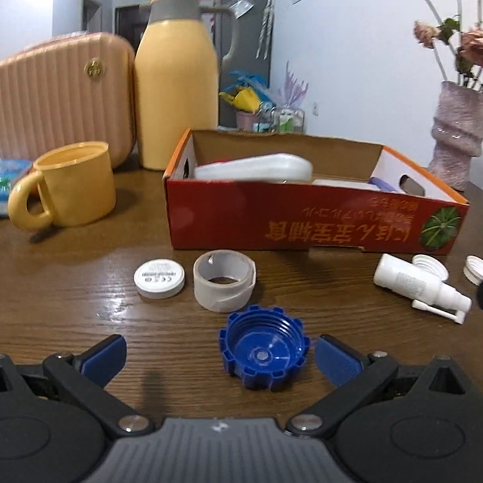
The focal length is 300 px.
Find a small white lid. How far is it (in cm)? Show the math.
Location: (160, 277)
Opposite edges: (133, 280), (184, 277)
Span in the image = √((184 - 133)² + (280 - 277)²) = 51 px
True span ≈ 4.0 cm
Distance = focal length · true span / span in the image = 300 · 4.0 / 51 = 23.5 cm
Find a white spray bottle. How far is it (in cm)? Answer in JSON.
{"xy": [417, 287], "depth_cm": 20.6}
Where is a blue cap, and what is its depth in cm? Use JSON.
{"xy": [265, 352], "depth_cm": 17.7}
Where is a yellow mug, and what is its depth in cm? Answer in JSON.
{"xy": [73, 186], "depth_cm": 28.4}
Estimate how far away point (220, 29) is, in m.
2.178
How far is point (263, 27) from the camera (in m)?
2.166
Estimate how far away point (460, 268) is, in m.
0.262
